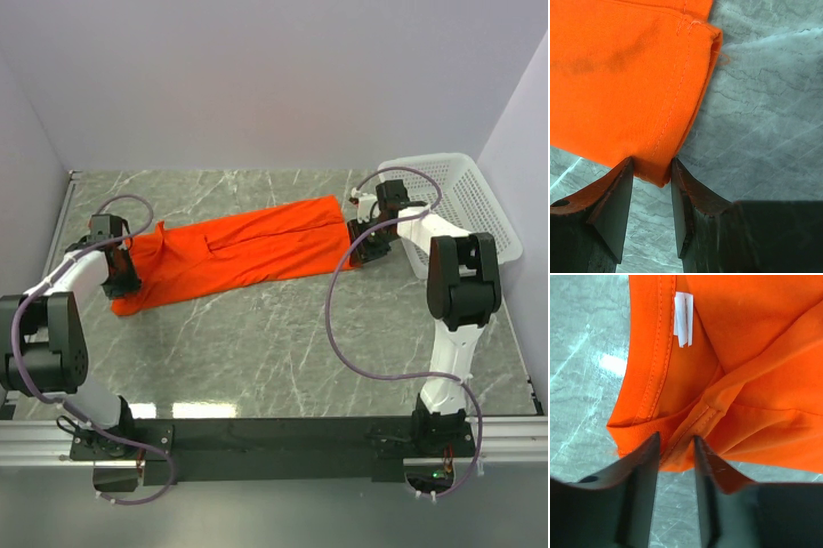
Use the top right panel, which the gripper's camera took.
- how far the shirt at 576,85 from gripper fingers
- Distance is 7.0 cm.
